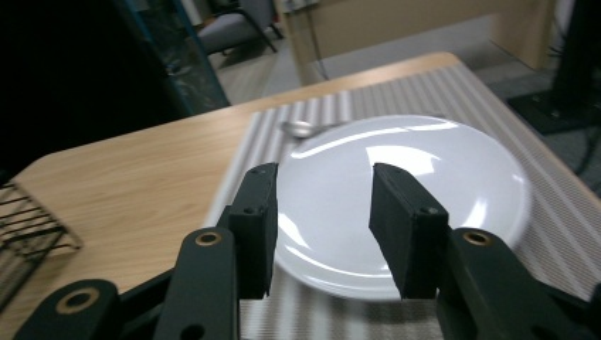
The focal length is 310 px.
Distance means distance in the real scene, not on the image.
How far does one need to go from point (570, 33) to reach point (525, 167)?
127.2 centimetres

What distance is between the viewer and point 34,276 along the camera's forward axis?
323mm

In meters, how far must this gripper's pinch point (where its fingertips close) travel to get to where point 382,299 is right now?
0.10

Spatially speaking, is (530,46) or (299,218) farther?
(530,46)

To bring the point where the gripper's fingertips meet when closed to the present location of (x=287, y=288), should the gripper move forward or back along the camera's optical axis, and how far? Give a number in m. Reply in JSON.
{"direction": "forward", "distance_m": 0.107}

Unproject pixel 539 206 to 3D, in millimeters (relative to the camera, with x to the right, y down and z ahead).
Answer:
(165, 25, 210)

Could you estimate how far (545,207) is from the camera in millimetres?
208

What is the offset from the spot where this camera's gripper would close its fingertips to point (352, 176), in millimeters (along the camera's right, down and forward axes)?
(40, 0, 172)

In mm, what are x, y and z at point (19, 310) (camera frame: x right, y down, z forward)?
(-265, 134, 290)

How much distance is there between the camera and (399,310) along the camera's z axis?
0.605ft

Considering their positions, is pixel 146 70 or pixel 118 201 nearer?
pixel 118 201

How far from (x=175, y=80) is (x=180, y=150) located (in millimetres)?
1342

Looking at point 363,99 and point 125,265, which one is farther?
point 363,99

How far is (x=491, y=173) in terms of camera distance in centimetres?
22.9

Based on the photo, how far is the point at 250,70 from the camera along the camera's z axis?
9.729 ft

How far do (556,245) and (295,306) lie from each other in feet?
0.55

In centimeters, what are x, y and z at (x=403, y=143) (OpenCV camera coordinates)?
(9.7, -2.4, 28.9)

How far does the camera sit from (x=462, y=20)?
56.06 inches

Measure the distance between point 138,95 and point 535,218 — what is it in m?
1.48

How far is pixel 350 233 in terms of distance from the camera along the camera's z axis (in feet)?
0.78

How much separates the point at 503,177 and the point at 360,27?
1404mm

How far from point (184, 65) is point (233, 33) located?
151.5cm

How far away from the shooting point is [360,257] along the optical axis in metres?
0.22

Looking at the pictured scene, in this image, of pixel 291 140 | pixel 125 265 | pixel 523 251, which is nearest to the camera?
pixel 523 251

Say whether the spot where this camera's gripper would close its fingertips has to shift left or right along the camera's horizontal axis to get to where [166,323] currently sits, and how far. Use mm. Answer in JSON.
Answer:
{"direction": "left", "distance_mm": 30}

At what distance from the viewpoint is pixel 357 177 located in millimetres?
282

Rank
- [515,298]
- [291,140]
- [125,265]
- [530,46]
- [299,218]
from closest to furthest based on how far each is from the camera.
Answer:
[515,298], [299,218], [125,265], [291,140], [530,46]
